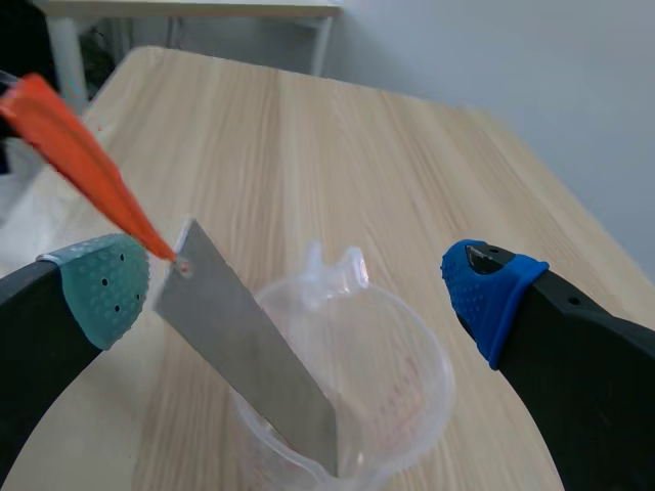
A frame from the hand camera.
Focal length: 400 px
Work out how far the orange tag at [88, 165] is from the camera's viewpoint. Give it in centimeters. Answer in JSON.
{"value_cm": 10.9}

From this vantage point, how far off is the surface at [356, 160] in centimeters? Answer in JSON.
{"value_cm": 47.0}

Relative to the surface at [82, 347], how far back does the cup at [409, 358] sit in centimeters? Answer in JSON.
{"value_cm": 19.1}

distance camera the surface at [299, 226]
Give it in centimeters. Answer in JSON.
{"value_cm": 35.8}

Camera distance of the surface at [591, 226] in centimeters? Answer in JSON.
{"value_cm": 49.1}

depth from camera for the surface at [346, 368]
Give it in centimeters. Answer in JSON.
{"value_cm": 26.5}

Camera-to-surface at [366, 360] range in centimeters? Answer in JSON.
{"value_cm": 27.3}

